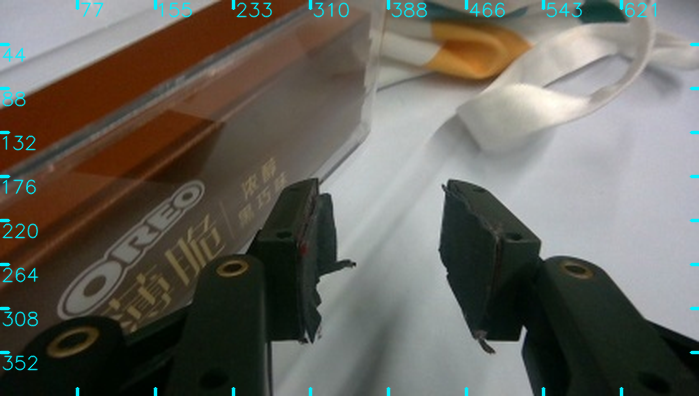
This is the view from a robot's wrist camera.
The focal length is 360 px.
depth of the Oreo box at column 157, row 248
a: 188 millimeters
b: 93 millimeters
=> b
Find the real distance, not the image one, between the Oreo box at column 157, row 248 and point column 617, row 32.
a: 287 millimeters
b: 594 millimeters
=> a
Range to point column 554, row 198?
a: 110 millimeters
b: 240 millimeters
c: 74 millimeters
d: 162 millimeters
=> d
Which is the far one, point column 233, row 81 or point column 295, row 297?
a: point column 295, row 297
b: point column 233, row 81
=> b
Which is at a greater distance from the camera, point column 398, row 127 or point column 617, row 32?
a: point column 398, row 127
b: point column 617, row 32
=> b
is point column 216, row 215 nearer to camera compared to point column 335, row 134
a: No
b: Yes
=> b
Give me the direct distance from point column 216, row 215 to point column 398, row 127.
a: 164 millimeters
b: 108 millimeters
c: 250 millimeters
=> b
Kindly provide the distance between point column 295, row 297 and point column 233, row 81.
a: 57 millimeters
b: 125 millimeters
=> a
